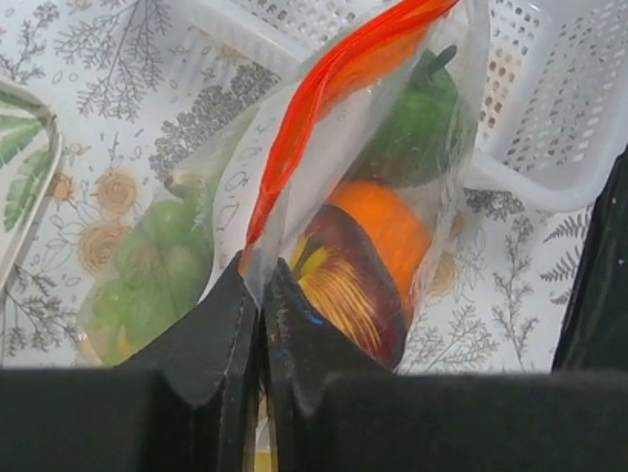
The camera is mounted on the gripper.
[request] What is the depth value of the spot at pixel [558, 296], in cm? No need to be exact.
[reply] 49
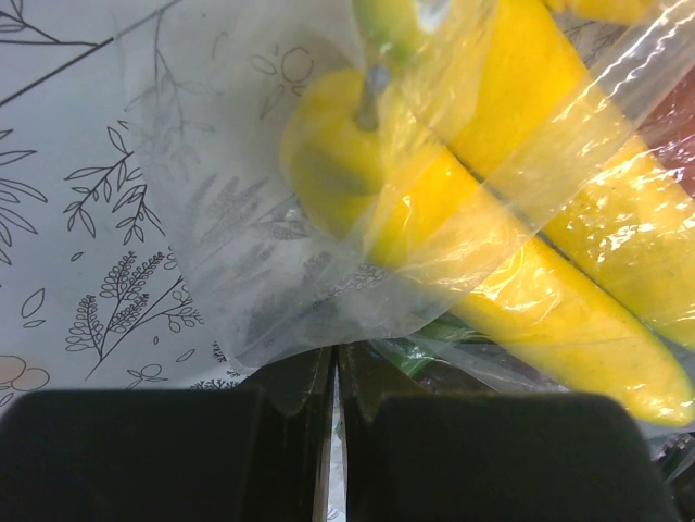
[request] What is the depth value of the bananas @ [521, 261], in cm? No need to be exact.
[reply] 12
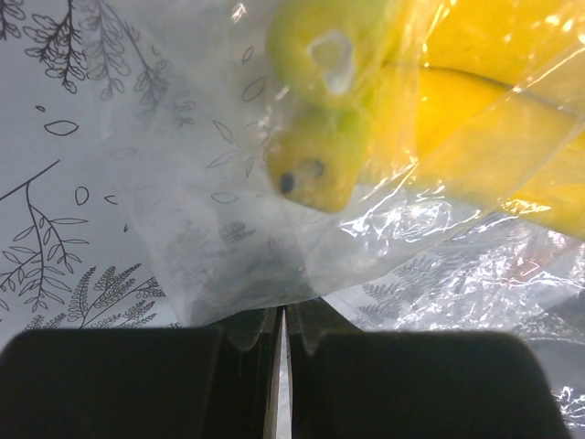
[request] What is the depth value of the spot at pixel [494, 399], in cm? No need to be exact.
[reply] 3
